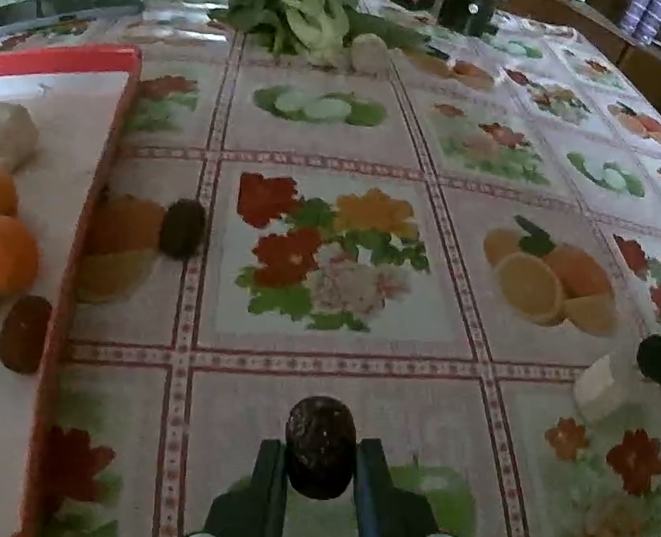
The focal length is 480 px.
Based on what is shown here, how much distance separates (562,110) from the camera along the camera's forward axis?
0.405 meters

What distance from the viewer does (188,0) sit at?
1.318 feet

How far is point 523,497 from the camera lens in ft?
0.500

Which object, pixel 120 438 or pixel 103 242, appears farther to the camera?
pixel 103 242

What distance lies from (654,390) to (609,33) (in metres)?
1.412

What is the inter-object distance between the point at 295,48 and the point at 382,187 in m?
0.167

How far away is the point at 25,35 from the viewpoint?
320 millimetres

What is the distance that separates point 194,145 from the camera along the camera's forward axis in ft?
0.802

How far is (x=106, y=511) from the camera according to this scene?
0.121 meters

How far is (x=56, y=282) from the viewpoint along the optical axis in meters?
0.169

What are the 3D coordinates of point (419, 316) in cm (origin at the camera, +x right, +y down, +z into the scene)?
(3.8, 2.0, 19.8)

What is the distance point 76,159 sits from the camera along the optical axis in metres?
0.218

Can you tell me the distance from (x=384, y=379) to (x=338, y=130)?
16.4cm

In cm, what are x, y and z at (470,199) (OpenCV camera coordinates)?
(8.0, -4.1, 26.2)

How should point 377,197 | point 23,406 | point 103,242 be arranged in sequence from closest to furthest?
point 23,406
point 103,242
point 377,197

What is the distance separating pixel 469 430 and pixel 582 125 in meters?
0.358

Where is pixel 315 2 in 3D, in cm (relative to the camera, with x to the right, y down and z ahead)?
(-1.1, -21.5, 33.9)

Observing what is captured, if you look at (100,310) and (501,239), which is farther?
(501,239)

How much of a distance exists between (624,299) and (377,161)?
0.166 meters

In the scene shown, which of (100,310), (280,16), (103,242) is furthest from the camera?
(280,16)

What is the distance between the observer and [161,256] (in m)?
0.191

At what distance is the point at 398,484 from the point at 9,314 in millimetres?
151
